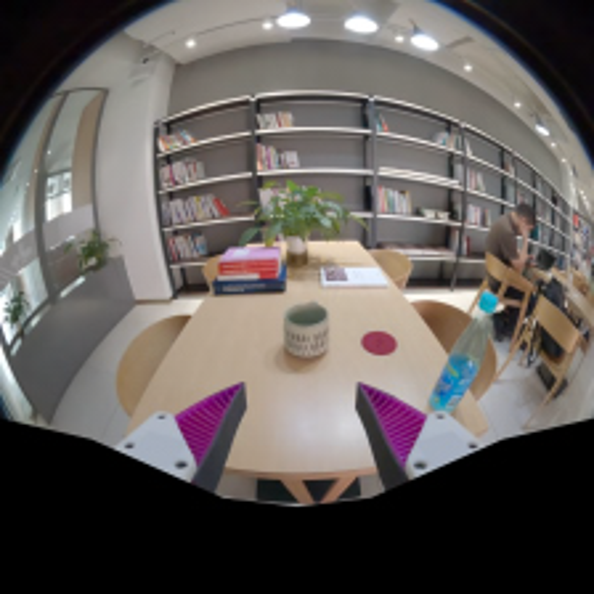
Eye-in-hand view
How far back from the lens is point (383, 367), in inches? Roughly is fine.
18 in.

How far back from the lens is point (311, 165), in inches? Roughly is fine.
80 in.

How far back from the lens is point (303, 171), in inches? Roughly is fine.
73 in.

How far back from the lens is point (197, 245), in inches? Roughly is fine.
91 in.

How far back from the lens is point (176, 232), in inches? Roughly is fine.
93 in.

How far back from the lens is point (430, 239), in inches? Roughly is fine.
94 in.

